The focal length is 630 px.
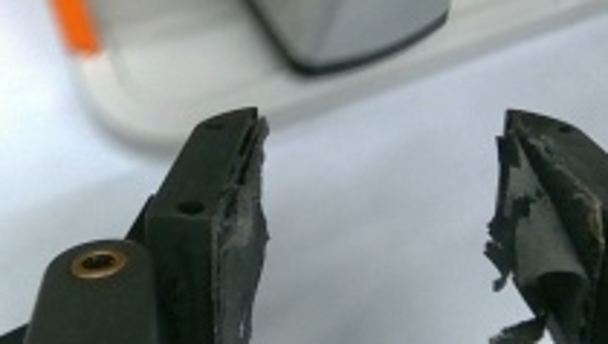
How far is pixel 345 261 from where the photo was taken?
15.4cm

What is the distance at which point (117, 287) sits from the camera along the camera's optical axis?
67 millimetres

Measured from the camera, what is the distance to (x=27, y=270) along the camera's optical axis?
0.470 ft

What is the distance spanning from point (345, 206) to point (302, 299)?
0.026 metres

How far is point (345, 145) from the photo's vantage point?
16.7 cm

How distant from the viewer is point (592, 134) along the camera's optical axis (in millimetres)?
179

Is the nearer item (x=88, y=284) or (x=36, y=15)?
(x=88, y=284)

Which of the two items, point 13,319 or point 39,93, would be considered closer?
point 13,319

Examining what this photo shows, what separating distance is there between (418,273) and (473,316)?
1.7 cm

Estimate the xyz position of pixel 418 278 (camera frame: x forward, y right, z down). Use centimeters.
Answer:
(15.5, 2.8, 2.6)

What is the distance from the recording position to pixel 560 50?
0.623ft

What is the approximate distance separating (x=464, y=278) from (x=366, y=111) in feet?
0.168

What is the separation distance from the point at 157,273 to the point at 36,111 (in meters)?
0.101

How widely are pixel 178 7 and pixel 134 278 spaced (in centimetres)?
11.5

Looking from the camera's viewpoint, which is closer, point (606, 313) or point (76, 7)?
point (606, 313)

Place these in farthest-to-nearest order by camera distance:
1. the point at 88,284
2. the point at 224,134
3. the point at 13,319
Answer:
1. the point at 13,319
2. the point at 224,134
3. the point at 88,284

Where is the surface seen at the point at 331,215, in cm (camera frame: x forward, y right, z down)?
(15.8, 0.7, 1.1)

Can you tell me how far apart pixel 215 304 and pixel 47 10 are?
0.126m

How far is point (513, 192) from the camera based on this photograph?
3.76 inches

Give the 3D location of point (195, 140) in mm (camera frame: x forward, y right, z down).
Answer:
(91, -16, -5)

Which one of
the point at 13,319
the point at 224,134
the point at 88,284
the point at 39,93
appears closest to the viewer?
the point at 88,284

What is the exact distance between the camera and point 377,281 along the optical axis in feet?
0.502

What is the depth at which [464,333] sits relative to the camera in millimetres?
151
